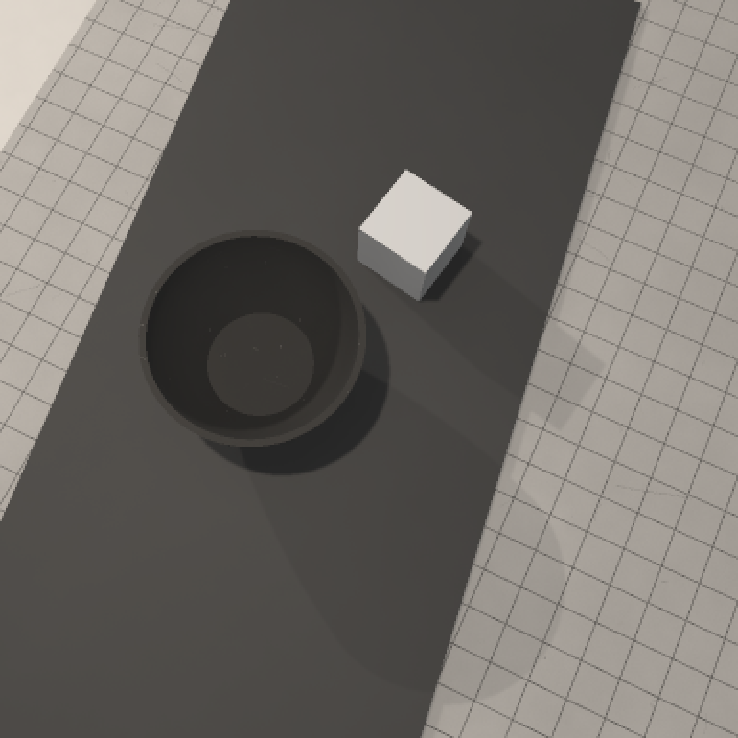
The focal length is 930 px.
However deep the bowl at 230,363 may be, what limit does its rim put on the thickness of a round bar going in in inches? 3.6 in
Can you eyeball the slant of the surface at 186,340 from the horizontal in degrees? 59°
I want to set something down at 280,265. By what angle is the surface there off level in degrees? 67°
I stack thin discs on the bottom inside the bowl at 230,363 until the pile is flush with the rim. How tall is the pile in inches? 1.7 in
